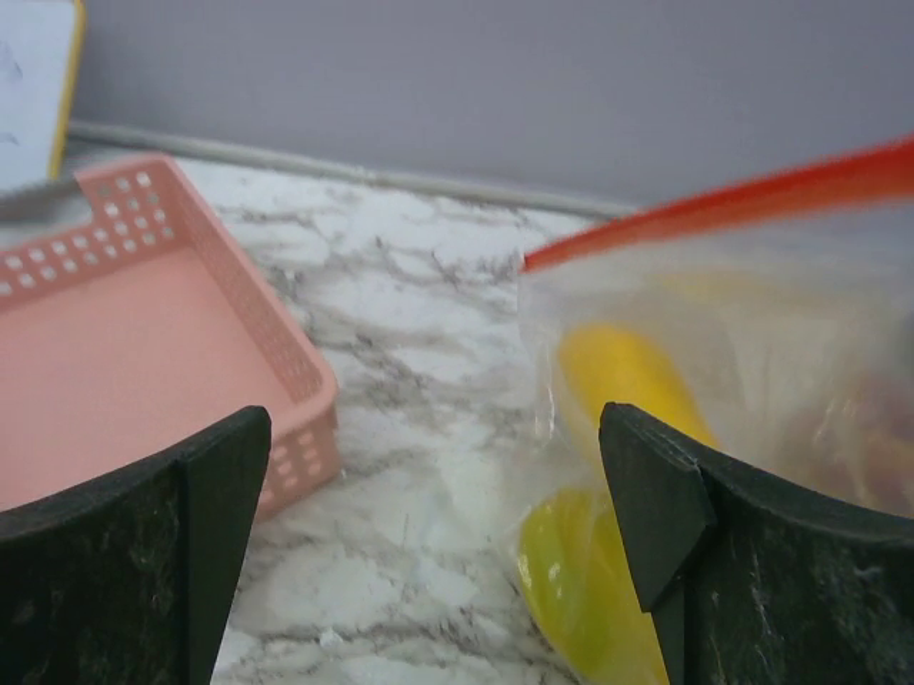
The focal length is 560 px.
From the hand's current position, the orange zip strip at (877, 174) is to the right.
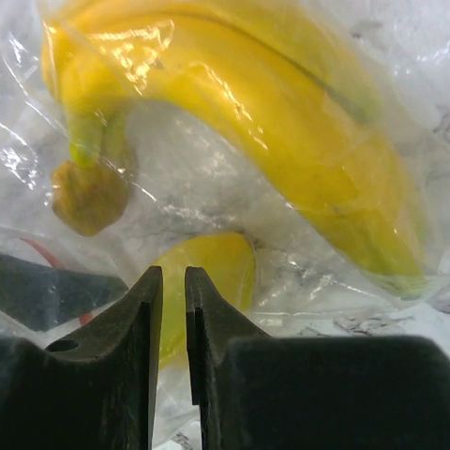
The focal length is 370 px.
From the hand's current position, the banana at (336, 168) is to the right.
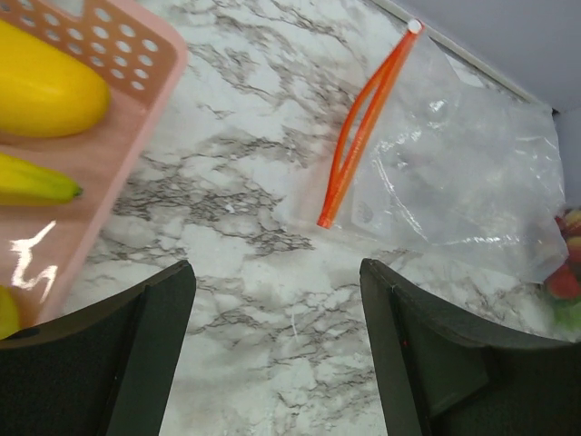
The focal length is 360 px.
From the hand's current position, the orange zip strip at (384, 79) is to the right.
